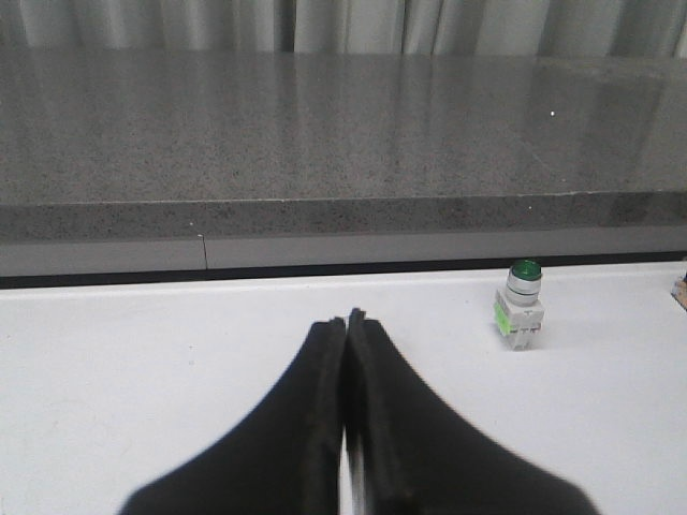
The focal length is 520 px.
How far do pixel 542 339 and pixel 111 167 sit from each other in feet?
1.500

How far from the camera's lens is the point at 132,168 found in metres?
0.546

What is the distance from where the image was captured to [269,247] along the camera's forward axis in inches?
21.34

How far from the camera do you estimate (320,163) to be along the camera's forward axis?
577 mm

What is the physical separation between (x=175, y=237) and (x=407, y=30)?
74.3 centimetres

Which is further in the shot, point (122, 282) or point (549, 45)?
point (549, 45)

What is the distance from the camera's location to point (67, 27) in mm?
999

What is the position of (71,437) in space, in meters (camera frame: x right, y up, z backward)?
(-0.196, -0.146, -0.380)

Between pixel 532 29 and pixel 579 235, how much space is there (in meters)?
0.691

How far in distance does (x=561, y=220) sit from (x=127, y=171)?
0.449m

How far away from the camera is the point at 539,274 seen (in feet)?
1.427

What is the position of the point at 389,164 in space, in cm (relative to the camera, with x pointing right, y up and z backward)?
(4.9, 7.6, -58.0)

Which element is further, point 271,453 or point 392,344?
point 392,344

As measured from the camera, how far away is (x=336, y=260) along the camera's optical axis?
1.838 feet

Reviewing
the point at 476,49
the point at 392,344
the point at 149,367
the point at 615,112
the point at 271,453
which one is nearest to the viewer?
the point at 271,453

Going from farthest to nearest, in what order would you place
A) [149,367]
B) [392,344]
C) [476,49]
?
1. [476,49]
2. [149,367]
3. [392,344]

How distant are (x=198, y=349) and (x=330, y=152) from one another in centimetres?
26.7

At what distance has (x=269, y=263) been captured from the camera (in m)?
0.555

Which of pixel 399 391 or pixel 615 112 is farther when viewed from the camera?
pixel 615 112

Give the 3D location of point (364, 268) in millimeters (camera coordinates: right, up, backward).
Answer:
(22, -38, -569)

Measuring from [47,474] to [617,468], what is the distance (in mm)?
392

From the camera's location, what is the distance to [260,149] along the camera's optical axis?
0.605m

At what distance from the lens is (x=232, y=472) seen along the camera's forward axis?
0.208 feet
